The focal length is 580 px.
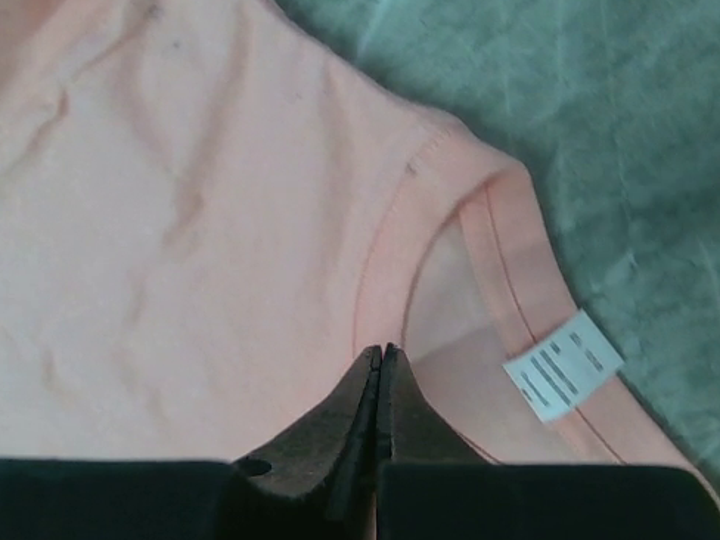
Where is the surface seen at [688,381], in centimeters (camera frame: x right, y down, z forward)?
(10.9, 3.7, 18.4)

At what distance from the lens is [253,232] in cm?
22.7

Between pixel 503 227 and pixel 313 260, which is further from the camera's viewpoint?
pixel 313 260

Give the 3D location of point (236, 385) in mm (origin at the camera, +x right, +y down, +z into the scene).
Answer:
(-52, 49, 249)

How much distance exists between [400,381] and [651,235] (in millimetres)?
109

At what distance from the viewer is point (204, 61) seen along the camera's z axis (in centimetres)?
21.5

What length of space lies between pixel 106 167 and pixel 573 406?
202mm

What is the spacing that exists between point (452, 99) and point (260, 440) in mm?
162

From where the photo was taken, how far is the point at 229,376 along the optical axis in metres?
0.249

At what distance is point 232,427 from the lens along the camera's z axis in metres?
0.256

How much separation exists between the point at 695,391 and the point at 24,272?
0.282 m

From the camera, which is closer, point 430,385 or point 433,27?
point 433,27

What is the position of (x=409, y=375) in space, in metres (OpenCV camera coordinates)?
(0.010, 0.022, 0.121)

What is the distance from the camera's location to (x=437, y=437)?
0.087m

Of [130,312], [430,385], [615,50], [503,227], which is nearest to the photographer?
[615,50]

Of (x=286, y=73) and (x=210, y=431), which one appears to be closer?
(x=286, y=73)

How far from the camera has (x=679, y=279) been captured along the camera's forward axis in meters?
0.177

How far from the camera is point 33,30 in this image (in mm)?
238

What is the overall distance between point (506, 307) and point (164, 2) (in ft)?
0.535

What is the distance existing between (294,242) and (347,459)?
0.148 m

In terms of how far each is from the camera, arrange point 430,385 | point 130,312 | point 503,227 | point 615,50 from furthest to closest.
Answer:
point 130,312
point 430,385
point 503,227
point 615,50

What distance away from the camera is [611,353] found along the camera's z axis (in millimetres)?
190

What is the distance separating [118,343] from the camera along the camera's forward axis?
0.872 feet
